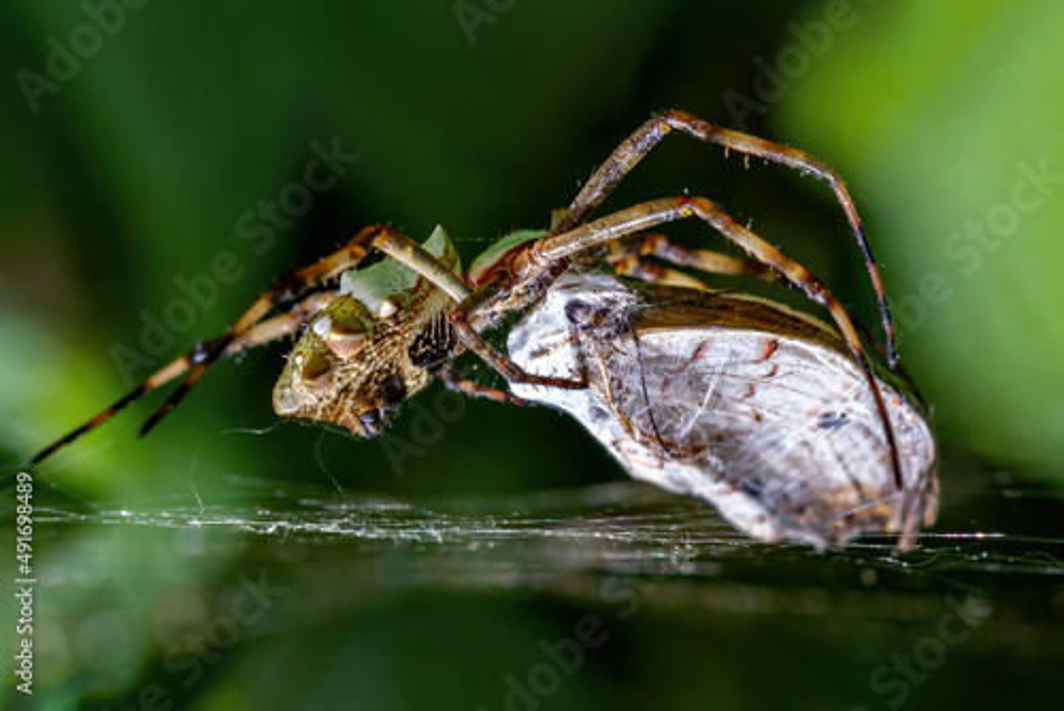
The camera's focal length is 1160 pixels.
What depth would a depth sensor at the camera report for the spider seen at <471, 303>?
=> about 4.9 centimeters
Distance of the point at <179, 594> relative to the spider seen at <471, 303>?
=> about 2.5 centimeters
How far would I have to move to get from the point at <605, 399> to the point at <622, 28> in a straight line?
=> about 2.2 centimeters
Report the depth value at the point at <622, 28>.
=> about 6.0 centimeters
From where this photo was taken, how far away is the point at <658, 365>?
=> about 4.8 centimeters
